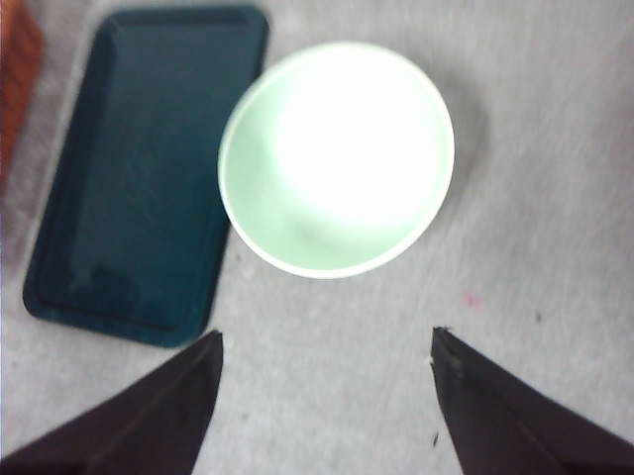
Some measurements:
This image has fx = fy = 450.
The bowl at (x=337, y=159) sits 31.2 centimetres from the camera.
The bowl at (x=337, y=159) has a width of 13.8 centimetres.
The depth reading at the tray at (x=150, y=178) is 34.3 centimetres.
